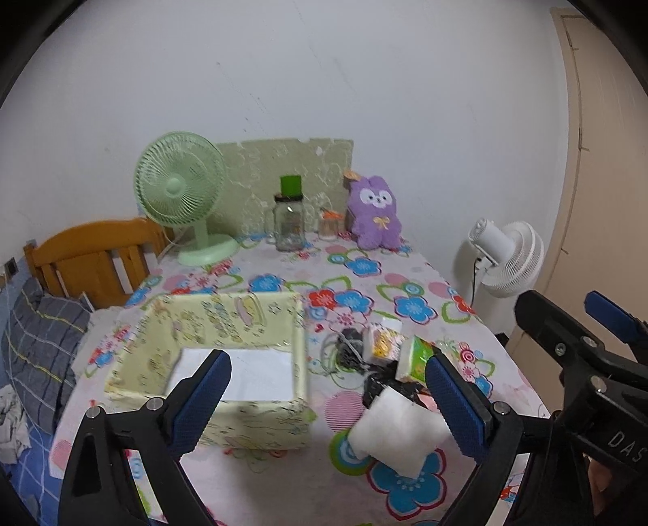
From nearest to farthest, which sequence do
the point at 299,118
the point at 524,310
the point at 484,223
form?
the point at 524,310, the point at 299,118, the point at 484,223

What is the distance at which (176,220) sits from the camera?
464 millimetres

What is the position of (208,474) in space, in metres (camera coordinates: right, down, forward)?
(-0.120, 0.195, 0.176)

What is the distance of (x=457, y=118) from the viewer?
593 millimetres

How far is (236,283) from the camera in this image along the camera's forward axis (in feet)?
1.602

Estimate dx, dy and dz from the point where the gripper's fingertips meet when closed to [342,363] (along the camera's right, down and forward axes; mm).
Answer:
(21, 72, 186)

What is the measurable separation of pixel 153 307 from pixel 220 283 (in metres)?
0.234

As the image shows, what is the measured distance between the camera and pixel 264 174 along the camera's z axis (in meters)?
0.640

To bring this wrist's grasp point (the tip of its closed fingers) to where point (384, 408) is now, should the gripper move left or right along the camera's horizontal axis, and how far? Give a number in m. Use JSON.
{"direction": "right", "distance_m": 0.057}

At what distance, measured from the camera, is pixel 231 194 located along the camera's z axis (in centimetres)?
65.3

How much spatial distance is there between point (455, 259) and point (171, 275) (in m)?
0.948

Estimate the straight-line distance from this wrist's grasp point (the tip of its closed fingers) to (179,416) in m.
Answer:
0.084

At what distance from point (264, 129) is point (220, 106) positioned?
0.152 m

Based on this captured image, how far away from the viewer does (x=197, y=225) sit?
1.839 ft

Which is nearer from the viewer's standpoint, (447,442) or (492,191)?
(447,442)

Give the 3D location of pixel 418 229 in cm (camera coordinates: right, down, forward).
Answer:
(31.1, -18.2, 79.1)

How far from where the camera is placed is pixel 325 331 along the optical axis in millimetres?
375

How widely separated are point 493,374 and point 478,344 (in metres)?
0.064

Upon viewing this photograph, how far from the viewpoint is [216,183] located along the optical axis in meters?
0.451

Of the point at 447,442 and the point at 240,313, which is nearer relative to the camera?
the point at 447,442

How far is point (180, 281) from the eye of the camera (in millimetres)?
490

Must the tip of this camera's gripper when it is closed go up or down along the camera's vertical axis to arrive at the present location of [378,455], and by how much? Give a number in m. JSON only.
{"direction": "down", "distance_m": 0.125}

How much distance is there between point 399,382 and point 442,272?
0.768 meters

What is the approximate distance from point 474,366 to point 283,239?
0.495 meters

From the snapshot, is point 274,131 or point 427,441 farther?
point 274,131

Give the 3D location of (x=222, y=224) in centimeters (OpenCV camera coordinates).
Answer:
(-31.6, -17.6, 69.5)

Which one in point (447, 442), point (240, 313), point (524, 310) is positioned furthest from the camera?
point (240, 313)
